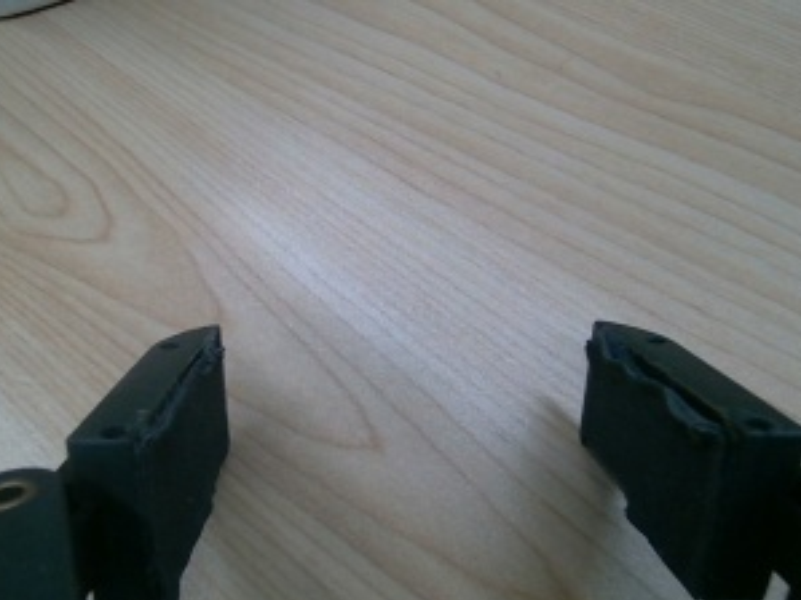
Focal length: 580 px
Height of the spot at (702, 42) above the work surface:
0.0 cm
